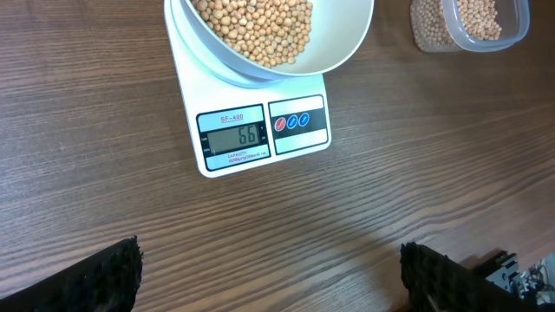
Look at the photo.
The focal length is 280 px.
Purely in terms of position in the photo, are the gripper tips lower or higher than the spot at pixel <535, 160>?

lower

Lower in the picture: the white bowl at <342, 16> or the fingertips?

the fingertips

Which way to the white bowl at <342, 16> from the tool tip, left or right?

right

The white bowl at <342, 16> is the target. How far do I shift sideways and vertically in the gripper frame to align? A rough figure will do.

right by 6 centimeters; up by 7 centimeters

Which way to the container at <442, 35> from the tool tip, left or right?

right

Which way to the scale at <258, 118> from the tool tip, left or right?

left

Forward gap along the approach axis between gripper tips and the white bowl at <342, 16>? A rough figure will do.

22 centimeters

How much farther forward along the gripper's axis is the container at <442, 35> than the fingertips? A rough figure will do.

32 centimeters

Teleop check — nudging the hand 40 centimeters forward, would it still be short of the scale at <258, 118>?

no

